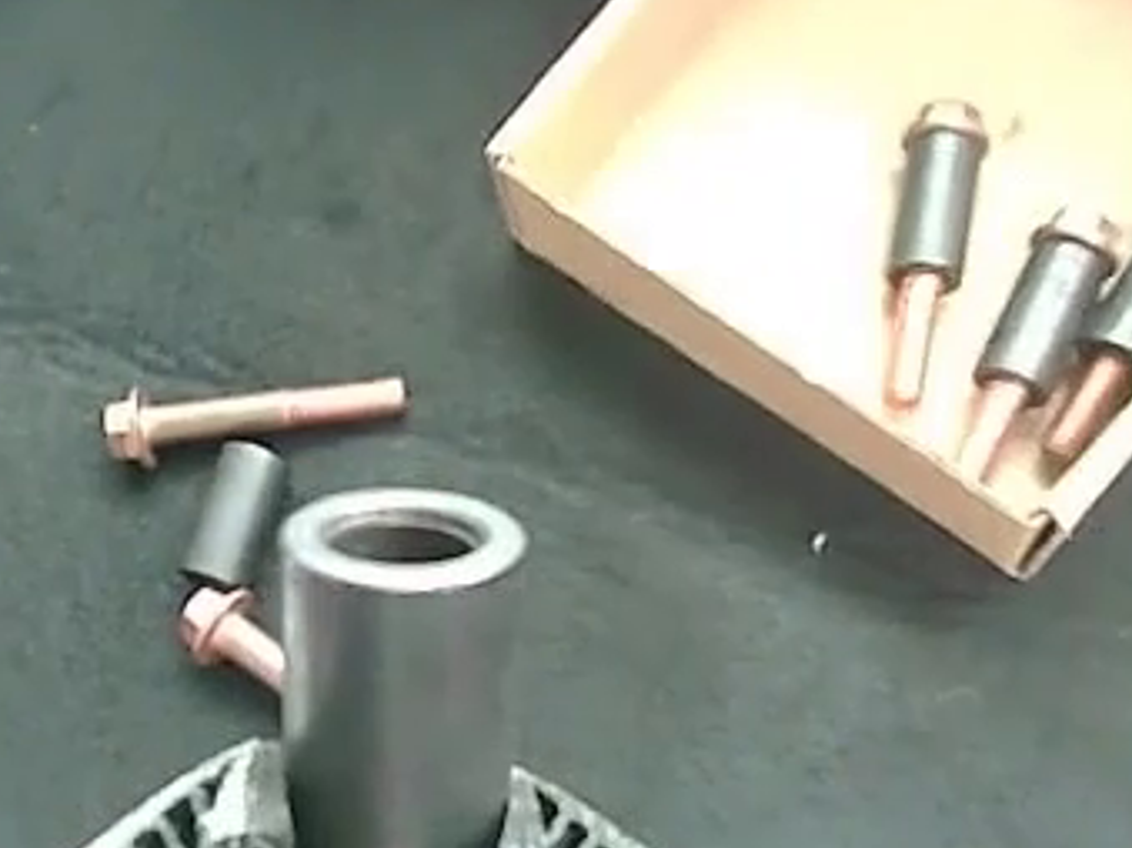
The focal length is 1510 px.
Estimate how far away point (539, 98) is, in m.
0.353
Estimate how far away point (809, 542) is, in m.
0.357
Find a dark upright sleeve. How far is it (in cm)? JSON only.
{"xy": [399, 706], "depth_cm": 11.9}
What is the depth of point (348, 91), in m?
0.416
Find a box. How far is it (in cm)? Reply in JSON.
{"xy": [729, 335], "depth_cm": 34.2}
